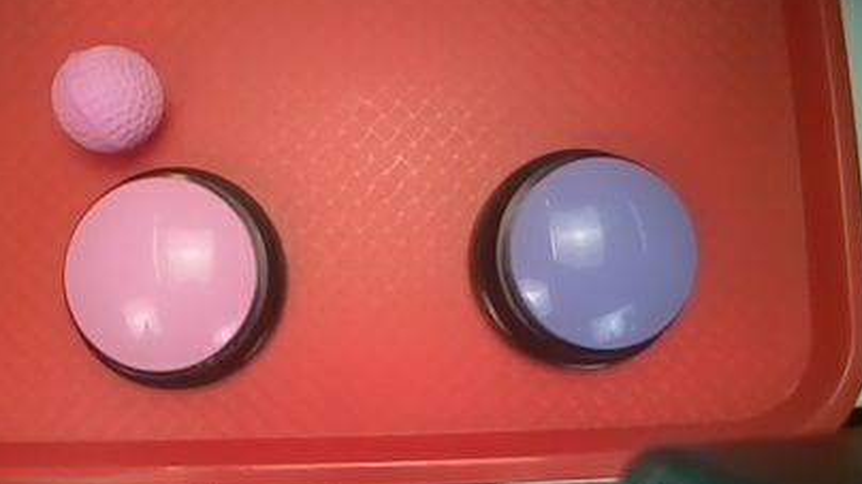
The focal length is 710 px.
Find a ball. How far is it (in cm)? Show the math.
Position in the image: (107, 99)
Endpoints: (52, 99), (163, 99)
Apparent size = 163 - 52 = 111 px
True size ≈ 4.1 cm
Depth = focal length * true size / apparent size = 710 * 4.1 / 111 = 26.2 cm
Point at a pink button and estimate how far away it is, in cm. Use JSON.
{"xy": [158, 276], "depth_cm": 25.1}
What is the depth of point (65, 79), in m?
0.257
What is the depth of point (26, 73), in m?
0.291
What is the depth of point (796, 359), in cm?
28.6
